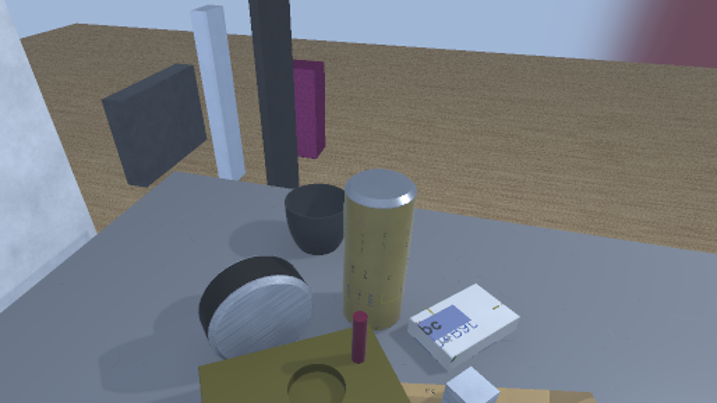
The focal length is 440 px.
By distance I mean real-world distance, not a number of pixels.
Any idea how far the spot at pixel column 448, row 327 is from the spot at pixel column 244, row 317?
around 0.166 m
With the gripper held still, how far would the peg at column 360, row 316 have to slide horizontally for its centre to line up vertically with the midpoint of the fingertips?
around 0.137 m
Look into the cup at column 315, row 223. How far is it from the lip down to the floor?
around 0.049 m
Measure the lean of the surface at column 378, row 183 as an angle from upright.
around 90°
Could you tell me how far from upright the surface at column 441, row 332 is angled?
around 90°
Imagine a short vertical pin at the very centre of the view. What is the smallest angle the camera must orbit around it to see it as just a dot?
around 58°
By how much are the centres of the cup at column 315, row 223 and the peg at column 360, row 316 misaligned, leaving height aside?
around 0.188 m
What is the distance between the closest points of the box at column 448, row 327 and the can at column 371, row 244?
around 0.011 m
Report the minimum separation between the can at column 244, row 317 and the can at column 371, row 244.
around 0.032 m
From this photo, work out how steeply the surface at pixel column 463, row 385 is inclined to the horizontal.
around 0°
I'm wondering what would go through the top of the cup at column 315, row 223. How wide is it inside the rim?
around 0.065 m
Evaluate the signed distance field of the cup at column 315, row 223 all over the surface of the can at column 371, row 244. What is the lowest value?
around 0.058 m
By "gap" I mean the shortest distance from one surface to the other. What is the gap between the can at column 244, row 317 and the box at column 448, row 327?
around 0.083 m
